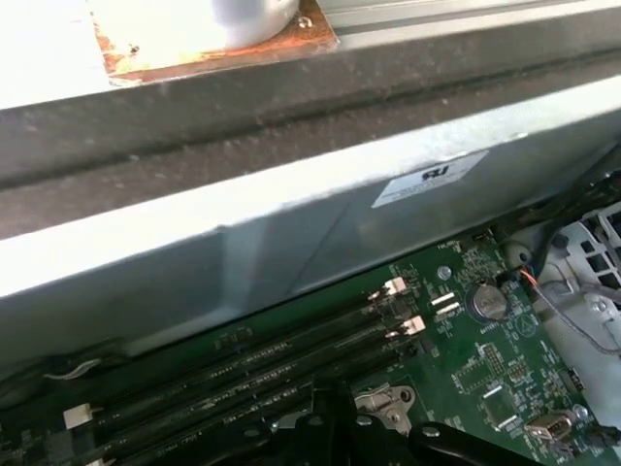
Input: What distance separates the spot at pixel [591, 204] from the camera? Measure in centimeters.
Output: Maybe 23.8 centimeters.
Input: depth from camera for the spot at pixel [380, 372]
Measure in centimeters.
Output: I'd say 18.7 centimeters.
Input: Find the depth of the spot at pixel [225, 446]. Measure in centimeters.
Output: Looks like 9.7 centimeters.
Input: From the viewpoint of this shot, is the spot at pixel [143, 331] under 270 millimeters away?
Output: Yep.
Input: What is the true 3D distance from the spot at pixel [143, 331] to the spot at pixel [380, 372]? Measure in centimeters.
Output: They're about 11.0 centimeters apart.
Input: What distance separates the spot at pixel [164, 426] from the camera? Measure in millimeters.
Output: Roughly 158 millimeters from the viewpoint.
